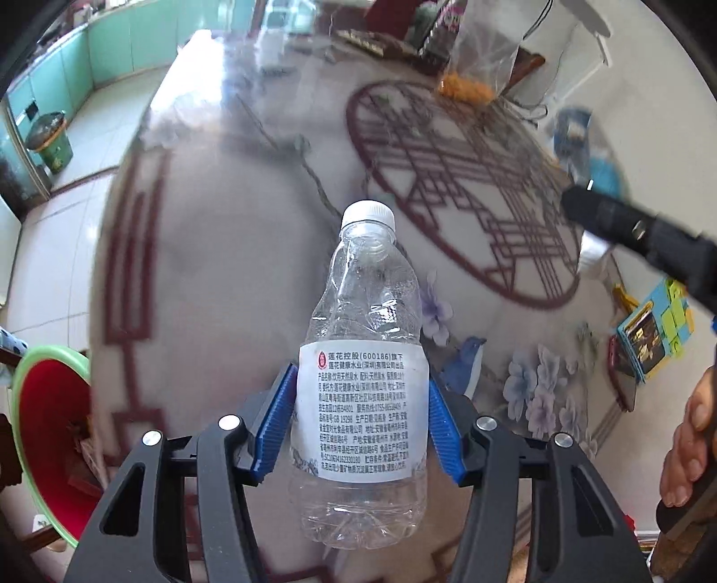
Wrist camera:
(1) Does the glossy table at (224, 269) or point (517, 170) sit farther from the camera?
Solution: point (517, 170)
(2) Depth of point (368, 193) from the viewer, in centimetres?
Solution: 23.0 centimetres
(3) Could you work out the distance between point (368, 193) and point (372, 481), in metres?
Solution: 0.217 metres
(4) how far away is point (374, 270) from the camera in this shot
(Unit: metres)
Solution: 0.127 metres
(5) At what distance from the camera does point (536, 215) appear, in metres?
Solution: 0.332 metres
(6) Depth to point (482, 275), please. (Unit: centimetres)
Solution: 24.3 centimetres
